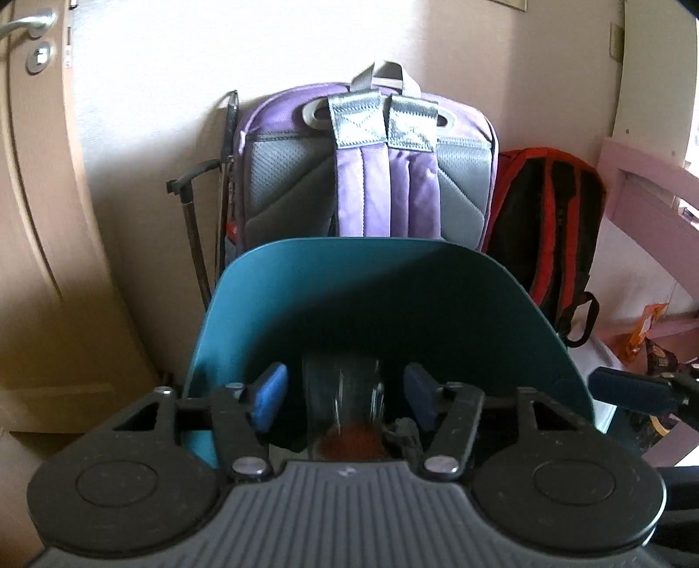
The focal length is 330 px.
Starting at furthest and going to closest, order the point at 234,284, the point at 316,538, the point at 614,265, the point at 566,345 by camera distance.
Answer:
the point at 614,265 → the point at 566,345 → the point at 234,284 → the point at 316,538

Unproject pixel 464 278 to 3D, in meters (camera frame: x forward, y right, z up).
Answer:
(0.276, 0.105, 0.011)

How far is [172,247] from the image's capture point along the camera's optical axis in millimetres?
554

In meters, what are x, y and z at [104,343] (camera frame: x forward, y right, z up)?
(0.545, -0.510, -0.110)

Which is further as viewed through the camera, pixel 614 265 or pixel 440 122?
pixel 614 265

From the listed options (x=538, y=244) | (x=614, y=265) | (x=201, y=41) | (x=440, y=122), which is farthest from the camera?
(x=614, y=265)

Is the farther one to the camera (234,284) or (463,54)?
(463,54)

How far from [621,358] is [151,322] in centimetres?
122.1

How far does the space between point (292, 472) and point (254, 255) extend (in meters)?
0.20

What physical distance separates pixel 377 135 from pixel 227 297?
0.644 feet

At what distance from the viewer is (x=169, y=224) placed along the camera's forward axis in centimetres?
52.8

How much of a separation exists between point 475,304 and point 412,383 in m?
0.18

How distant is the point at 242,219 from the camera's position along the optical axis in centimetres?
33.3

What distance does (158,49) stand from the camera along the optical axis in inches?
13.43

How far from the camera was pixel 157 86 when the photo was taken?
0.38 meters

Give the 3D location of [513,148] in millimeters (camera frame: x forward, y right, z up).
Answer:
(472, 290, 247)

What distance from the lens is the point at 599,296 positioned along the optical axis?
69.5cm

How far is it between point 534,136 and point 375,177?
0.39 m

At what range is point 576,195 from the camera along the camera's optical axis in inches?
17.58

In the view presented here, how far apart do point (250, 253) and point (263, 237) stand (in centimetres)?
10.7

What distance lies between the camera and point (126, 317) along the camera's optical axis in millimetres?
548

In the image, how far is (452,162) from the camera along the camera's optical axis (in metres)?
0.31

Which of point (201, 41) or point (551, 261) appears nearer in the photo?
point (201, 41)
